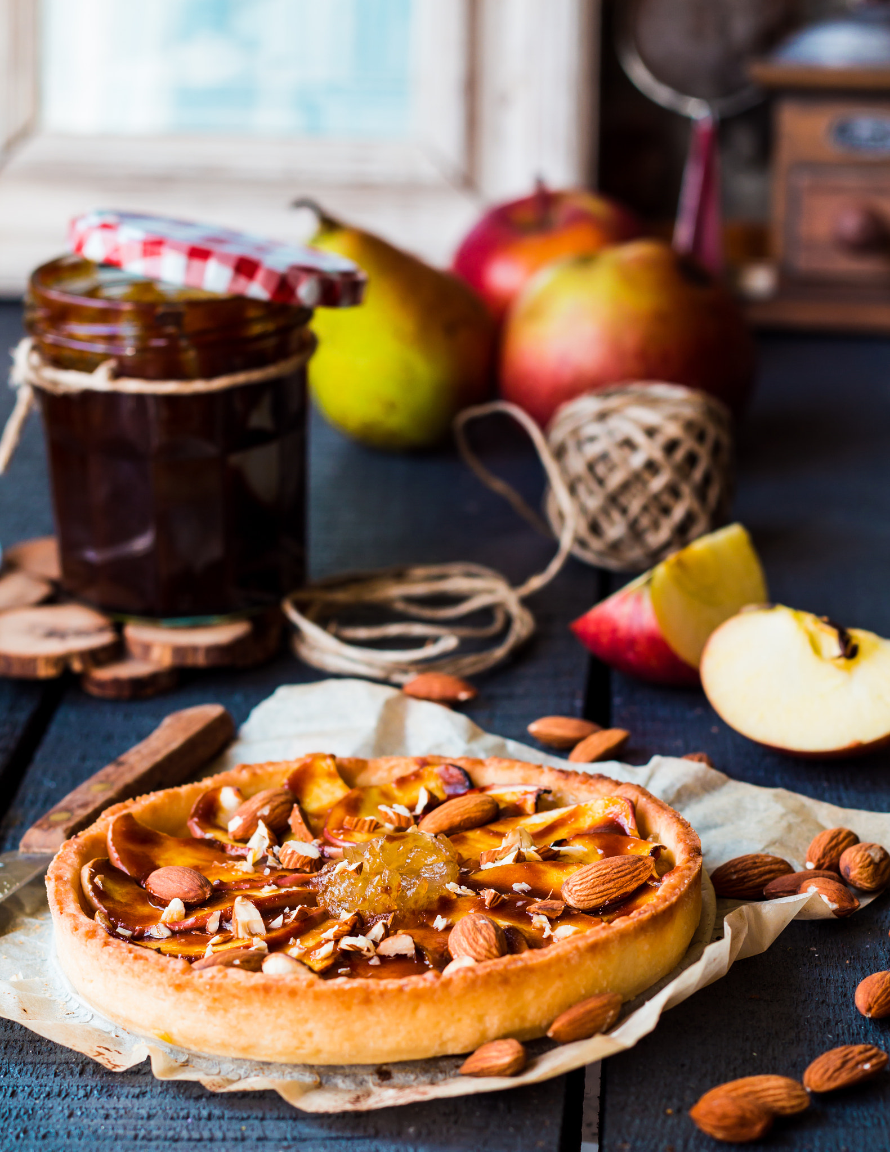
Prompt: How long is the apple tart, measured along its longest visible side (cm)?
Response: 14.0

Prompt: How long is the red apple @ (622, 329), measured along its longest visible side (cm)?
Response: 8.3

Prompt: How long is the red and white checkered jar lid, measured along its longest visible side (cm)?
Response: 8.1

